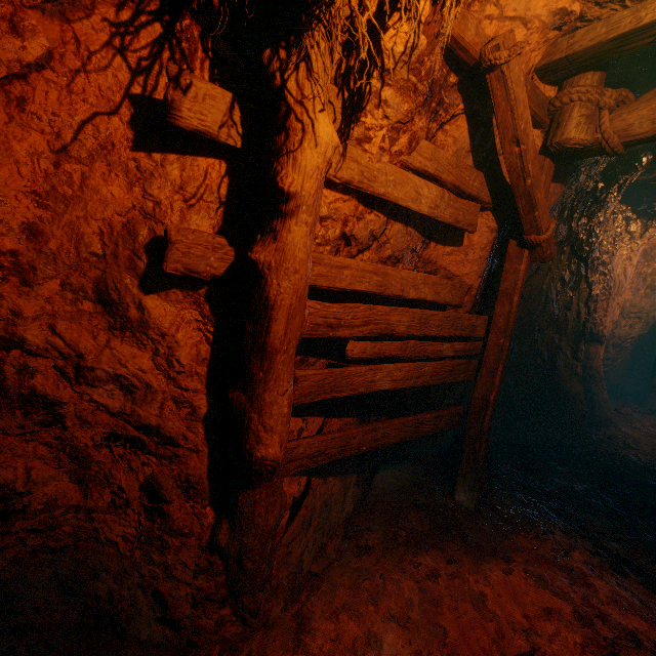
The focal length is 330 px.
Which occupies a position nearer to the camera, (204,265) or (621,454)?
(204,265)

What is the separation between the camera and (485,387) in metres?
3.46

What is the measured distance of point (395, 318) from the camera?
2.70 m

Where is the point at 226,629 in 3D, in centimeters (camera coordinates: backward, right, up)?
(-192, -60, -176)

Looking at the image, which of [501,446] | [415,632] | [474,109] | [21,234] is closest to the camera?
[21,234]

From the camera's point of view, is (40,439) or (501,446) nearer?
(40,439)

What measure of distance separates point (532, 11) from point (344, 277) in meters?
2.40

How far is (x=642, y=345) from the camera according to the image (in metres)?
10.1

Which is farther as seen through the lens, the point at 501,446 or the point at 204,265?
the point at 501,446

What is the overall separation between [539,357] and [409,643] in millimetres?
4762

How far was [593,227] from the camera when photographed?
504 cm

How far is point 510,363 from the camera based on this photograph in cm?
518

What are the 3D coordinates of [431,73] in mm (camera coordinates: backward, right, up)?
(-2229, 700, 1731)

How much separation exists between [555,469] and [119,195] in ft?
19.4

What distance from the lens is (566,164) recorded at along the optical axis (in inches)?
143

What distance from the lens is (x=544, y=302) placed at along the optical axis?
16.7 feet

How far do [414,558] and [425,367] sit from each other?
1.61 metres

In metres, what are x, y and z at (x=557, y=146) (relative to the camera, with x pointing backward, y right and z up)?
(-2.90, 2.02, 1.61)

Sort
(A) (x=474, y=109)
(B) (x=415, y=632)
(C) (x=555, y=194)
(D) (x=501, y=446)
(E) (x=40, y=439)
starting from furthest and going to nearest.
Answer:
(D) (x=501, y=446) → (C) (x=555, y=194) → (A) (x=474, y=109) → (B) (x=415, y=632) → (E) (x=40, y=439)

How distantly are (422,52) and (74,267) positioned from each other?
234cm

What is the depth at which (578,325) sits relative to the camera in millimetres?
5727

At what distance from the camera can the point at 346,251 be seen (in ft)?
8.32

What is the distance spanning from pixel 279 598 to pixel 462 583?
4.80 feet
